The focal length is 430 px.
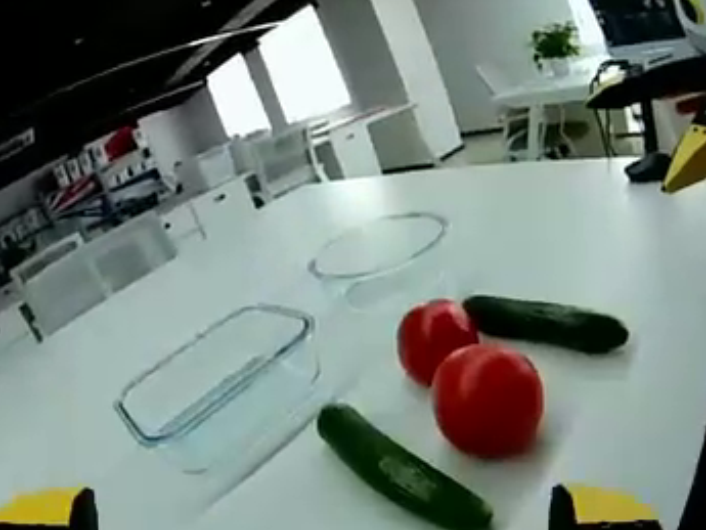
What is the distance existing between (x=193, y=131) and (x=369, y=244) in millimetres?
6520

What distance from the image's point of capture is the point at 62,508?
0.072 metres

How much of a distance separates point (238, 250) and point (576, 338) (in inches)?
31.06

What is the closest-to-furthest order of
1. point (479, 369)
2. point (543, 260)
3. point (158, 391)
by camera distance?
point (479, 369)
point (158, 391)
point (543, 260)

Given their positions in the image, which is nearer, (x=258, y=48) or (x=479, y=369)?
(x=479, y=369)

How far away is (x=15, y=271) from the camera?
1.711 m

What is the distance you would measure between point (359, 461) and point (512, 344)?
174mm

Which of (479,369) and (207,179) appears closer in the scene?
(479,369)

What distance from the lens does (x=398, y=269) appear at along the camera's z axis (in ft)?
1.365

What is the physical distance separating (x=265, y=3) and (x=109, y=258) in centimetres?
500.9

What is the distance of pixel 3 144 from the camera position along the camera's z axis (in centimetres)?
441.7

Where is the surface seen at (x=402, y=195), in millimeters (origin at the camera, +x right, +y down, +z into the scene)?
(105, -147, 904)

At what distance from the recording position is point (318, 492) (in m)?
0.274

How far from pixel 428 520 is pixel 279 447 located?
0.150 metres

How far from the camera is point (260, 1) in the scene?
4659 millimetres

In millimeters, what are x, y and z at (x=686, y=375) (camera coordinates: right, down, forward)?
(244, 76, 236)

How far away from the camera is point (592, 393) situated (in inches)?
10.50

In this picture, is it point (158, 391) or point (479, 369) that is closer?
point (479, 369)

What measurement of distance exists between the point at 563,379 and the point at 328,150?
9.881 ft

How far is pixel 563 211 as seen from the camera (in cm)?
55.8

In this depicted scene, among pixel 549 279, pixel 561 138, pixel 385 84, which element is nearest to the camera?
pixel 549 279

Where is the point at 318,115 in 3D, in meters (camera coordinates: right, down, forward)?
(-0.460, -2.072, 5.727)

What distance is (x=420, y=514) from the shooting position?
0.708ft
